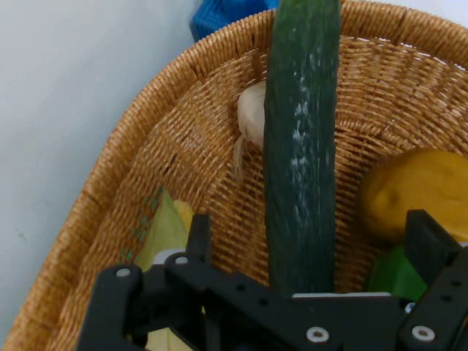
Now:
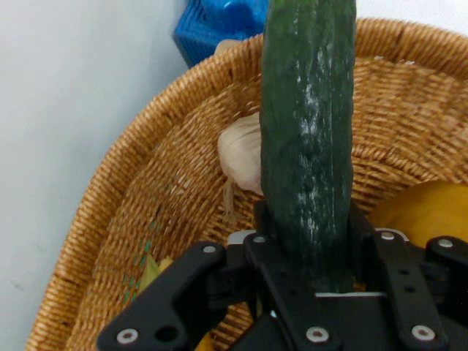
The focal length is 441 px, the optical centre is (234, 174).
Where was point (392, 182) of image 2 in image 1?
[385, 155]
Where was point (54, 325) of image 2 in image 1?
[76, 237]
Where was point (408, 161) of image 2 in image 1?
[400, 137]
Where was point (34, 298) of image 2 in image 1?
[34, 252]
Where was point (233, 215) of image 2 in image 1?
[240, 171]
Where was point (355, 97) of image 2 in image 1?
[358, 77]
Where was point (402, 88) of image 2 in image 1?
[400, 71]
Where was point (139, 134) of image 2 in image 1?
[168, 81]
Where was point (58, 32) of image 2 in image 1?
[91, 0]
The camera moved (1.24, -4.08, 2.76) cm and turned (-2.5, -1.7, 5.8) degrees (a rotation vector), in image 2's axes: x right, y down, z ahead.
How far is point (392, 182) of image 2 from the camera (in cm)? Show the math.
In image 1: (385, 155)
Lens distortion: small
With the camera's turn undone = (385, 155) rotated by (2.5, 1.7, -5.8) degrees = (397, 119)
Disparity in y = 119 - 182 = -63 px
Pixels from centre = 119 - 174 = -55 px
Depth = (focal length · move down - pixels from centre · move ahead) / disparity = (441 · (-4.08) - (-55) · 2.76) / (-63) = (-1799.28 - (-151.8)) / (-63) = -1647.48 / (-63) = 26.2 cm
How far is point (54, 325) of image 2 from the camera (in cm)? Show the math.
In image 1: (76, 237)
Lens distortion: small
With the camera's turn undone = (76, 237) rotated by (2.5, 1.7, -5.8) degrees = (98, 232)
Disparity in y = 232 - 325 = -93 px
Pixels from centre = 232 - 174 = 58 px
Depth = (focal length · move down - pixels from centre · move ahead) / disparity = (441 · (-4.08) - 58 · 2.76) / (-93) = (-1799.28 - 160.08) / (-93) = -1959.36 / (-93) = 21.1 cm
